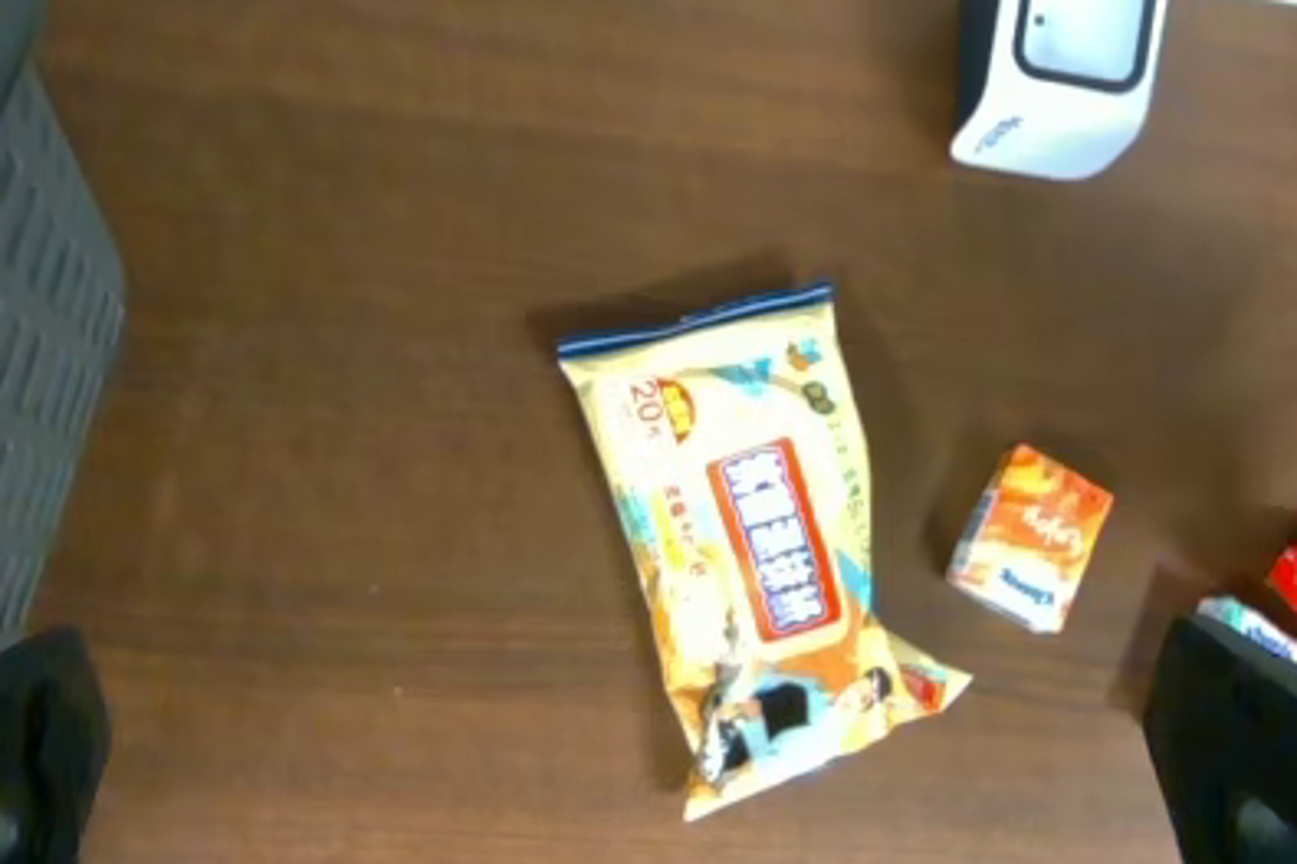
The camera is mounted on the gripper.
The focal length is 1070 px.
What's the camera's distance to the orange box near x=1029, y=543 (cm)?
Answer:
51.6 cm
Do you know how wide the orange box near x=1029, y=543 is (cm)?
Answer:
5.8 cm
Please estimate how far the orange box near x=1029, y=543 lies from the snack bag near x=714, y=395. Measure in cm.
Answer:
17.2 cm
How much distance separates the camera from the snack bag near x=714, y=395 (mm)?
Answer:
498 mm
